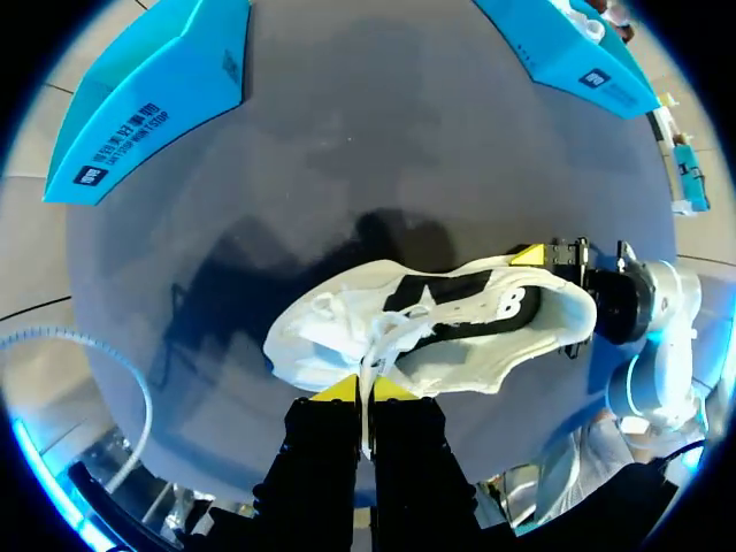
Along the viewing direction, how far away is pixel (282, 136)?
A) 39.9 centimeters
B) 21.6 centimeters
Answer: B
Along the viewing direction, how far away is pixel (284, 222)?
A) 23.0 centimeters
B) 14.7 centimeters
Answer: A
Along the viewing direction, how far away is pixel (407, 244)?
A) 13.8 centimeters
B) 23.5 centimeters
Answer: B
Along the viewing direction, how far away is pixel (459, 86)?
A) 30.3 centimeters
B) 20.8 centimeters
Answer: B
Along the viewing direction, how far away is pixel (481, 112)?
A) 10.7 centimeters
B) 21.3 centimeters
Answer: B
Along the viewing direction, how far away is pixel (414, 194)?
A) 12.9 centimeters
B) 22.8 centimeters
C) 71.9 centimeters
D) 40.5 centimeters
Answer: B
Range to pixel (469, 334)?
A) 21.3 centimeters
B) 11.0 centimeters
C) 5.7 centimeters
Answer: A
